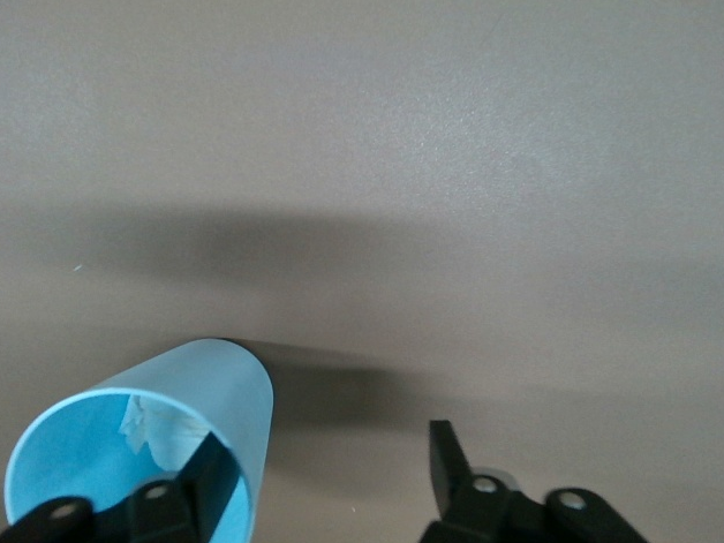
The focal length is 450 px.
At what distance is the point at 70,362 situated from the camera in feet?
0.708

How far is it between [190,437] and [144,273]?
78 millimetres

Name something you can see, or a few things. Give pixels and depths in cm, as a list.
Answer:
- cup (188,398): 14.3 cm

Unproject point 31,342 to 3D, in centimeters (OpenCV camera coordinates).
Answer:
(-16.0, 3.5, 21.5)

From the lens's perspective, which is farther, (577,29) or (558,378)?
(558,378)

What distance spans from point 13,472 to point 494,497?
144 millimetres

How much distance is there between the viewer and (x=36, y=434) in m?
0.141

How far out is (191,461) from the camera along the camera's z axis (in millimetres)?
127

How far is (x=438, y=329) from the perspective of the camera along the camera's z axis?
0.207 m

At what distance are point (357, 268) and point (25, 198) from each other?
15.6 centimetres

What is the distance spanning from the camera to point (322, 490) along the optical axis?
223mm

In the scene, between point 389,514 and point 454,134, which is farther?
point 389,514

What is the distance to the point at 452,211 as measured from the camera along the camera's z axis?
0.649ft

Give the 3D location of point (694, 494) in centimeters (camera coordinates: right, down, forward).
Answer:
(16.4, 10.9, 21.6)

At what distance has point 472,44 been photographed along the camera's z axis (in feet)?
0.611

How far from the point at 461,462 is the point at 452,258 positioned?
0.098m

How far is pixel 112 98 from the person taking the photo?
0.195 meters

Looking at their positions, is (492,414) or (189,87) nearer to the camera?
(189,87)
